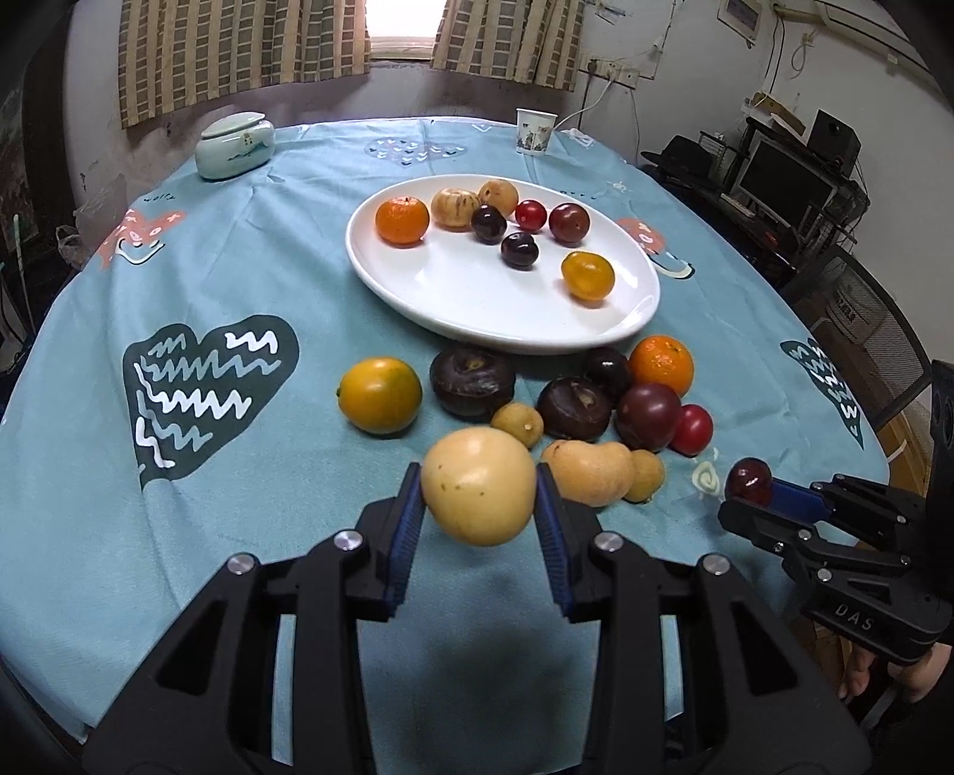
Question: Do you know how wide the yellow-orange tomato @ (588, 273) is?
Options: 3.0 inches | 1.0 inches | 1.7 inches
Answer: 1.7 inches

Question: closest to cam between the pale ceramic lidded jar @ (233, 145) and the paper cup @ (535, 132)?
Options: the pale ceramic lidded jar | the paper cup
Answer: the pale ceramic lidded jar

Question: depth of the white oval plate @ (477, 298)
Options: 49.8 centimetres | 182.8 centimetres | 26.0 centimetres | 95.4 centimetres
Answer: 26.0 centimetres

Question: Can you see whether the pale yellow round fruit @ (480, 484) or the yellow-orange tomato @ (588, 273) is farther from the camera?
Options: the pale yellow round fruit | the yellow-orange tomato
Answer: the yellow-orange tomato

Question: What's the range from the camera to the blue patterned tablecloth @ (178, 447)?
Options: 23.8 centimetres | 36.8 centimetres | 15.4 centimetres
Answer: 15.4 centimetres

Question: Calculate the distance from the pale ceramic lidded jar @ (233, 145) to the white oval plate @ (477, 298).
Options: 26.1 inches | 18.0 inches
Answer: 18.0 inches

